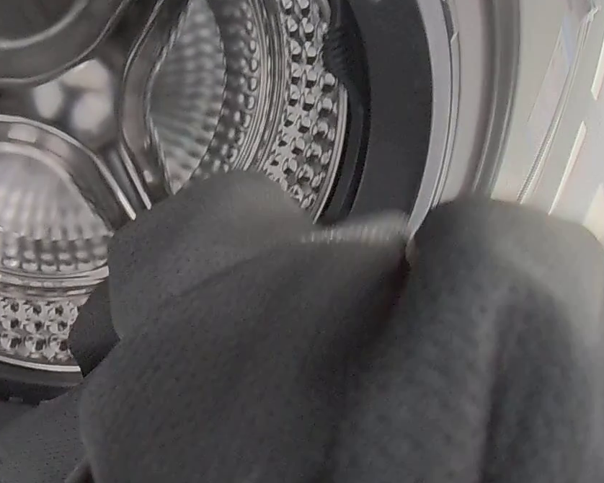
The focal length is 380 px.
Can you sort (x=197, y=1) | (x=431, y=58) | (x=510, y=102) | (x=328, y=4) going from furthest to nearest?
(x=197, y=1) > (x=510, y=102) > (x=328, y=4) > (x=431, y=58)

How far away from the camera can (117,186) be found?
15.14 inches

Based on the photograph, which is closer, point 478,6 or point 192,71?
point 478,6

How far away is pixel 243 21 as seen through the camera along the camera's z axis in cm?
39.8

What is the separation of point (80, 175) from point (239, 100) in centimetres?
21.6

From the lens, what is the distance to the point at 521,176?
305 millimetres

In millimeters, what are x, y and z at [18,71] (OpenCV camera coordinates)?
(-257, -157, 255)

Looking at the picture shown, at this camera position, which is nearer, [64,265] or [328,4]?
[328,4]

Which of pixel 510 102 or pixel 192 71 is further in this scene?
pixel 192 71

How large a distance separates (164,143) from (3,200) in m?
0.196

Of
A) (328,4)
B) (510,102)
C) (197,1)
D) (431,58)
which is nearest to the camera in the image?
(431,58)

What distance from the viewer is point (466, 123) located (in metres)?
0.225

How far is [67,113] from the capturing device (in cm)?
30.7

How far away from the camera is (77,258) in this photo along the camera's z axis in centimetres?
38.9

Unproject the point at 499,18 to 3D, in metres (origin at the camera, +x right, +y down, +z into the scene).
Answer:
(0.125, -0.123, 0.195)

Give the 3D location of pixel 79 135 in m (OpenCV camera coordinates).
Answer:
(-0.225, -0.107, 0.327)

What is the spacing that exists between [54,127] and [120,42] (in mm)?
111

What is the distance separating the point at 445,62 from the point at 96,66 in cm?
31.0

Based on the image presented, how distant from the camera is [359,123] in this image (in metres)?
0.237

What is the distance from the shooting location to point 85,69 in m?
0.294

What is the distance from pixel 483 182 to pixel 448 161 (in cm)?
5.8

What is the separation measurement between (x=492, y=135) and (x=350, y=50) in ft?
0.384

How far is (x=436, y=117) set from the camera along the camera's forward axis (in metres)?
0.188
